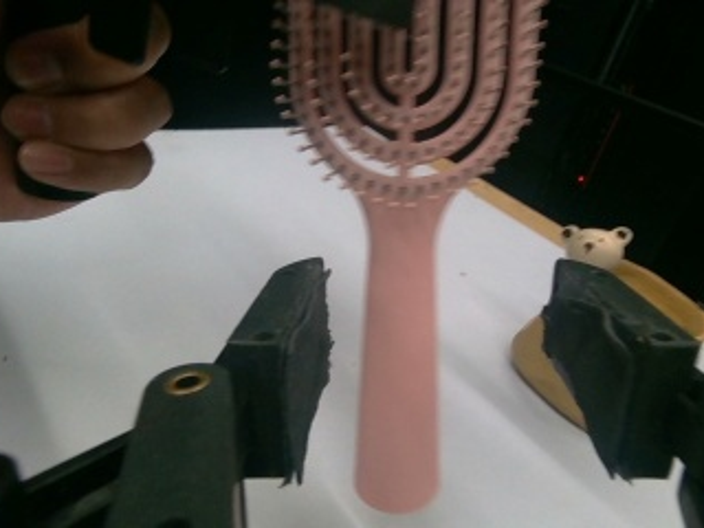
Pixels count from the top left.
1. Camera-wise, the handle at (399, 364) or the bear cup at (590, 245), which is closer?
handle
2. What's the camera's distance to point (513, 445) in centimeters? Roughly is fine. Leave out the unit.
24
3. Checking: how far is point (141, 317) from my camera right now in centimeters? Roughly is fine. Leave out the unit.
27
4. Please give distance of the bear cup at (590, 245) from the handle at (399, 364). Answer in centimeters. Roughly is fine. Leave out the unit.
15
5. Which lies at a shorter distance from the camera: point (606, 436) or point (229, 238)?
point (606, 436)
